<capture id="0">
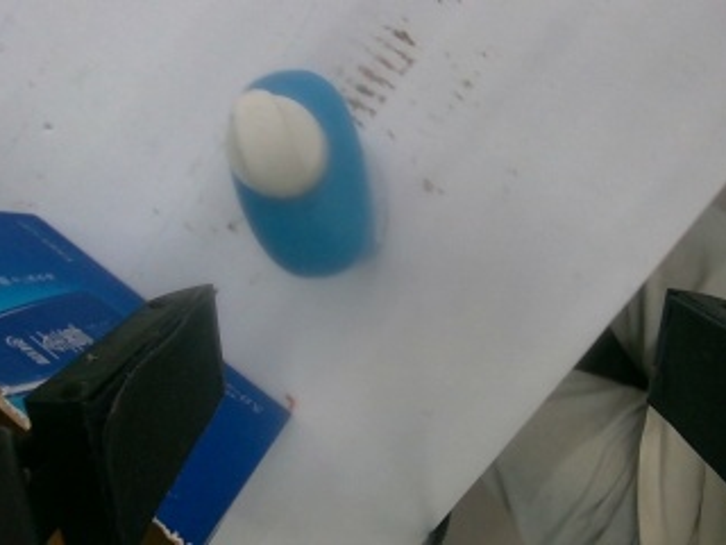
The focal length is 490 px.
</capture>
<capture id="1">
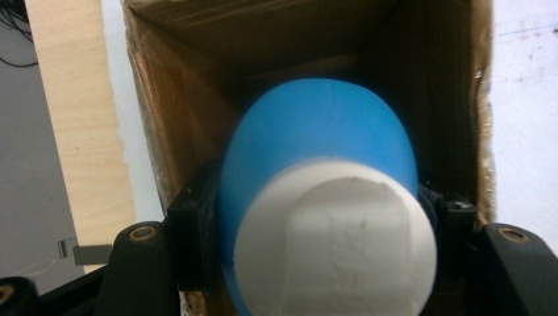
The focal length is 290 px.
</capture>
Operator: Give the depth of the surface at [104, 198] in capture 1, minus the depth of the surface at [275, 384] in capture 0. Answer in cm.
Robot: -7.6 centimetres
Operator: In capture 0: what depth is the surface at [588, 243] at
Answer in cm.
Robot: Approx. 33.8 centimetres
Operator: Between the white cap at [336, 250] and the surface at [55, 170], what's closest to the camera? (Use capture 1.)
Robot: The white cap at [336, 250]
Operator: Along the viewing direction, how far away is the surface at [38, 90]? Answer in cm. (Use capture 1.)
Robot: Approx. 102.4 centimetres
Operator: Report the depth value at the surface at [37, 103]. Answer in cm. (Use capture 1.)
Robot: Approx. 103.1 centimetres
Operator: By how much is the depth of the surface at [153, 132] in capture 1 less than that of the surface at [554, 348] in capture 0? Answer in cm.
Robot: 25.7 centimetres
